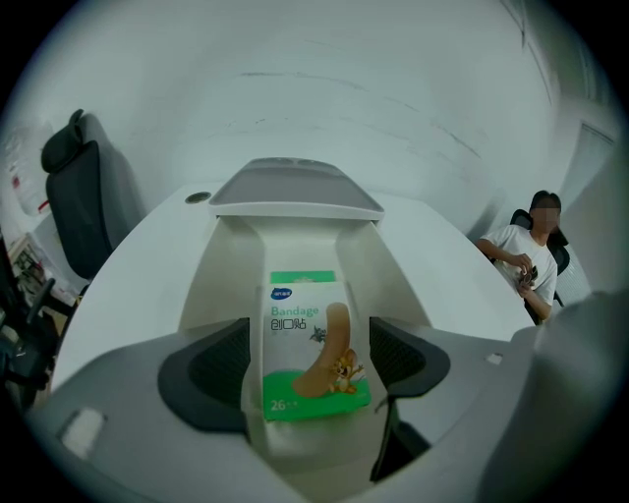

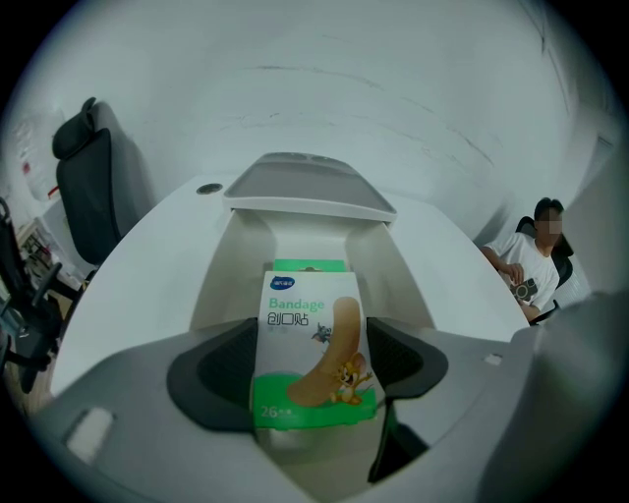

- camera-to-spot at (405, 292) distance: 4.7 inches
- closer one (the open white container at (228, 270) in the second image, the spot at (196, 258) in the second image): the open white container at (228, 270) in the second image
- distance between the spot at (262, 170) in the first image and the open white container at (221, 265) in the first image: 6.9 inches
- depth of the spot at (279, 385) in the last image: 2.6 inches
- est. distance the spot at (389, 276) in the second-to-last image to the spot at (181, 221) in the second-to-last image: 14.3 inches
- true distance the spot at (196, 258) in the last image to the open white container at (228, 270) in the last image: 4.0 inches
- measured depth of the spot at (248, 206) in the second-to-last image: 5.2 inches
